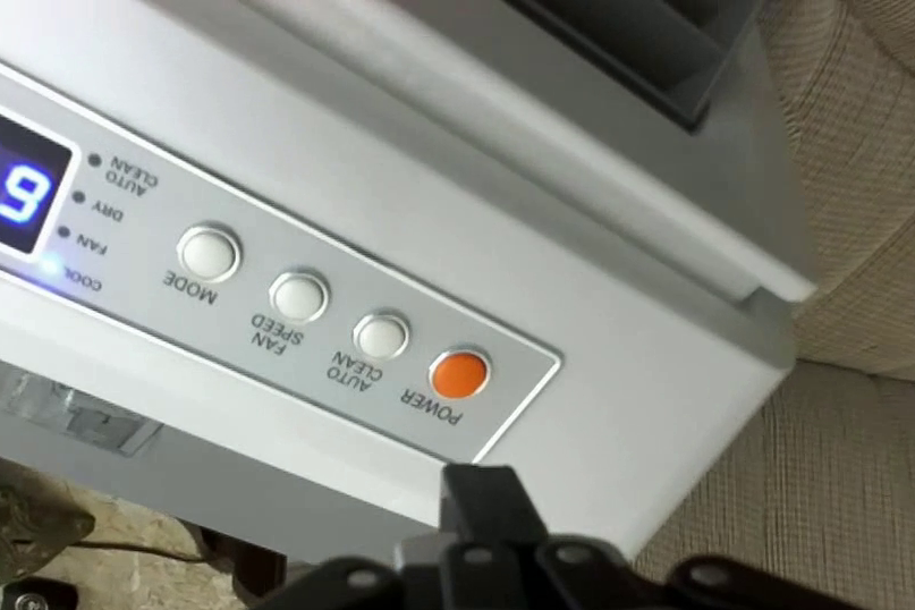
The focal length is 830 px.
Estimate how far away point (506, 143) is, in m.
0.206
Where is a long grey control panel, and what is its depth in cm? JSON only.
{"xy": [136, 245], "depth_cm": 20.2}
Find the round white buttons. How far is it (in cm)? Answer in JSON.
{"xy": [299, 298], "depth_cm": 21.3}
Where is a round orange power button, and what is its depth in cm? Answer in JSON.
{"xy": [458, 374], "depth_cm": 23.2}
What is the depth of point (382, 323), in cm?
21.9
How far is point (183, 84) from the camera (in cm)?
18.1
